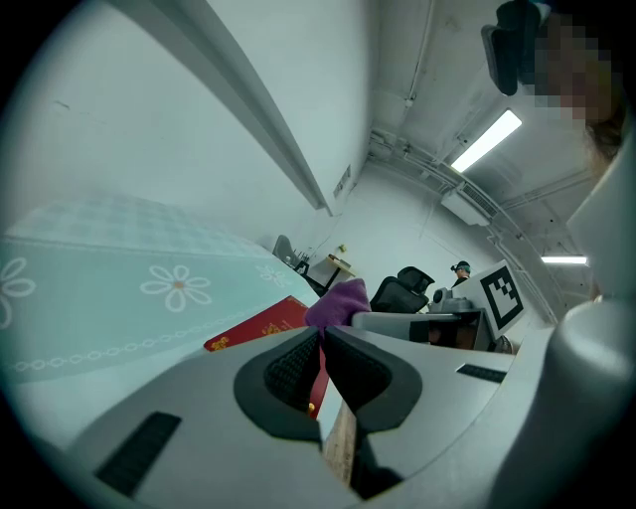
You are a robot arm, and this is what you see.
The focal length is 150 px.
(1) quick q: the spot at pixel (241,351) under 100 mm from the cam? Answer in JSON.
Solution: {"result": true}
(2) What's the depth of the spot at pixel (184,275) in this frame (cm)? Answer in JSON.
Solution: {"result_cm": 28.0}
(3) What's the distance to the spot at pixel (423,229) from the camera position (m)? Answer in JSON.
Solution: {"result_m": 2.661}
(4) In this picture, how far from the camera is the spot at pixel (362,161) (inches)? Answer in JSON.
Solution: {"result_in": 103.1}
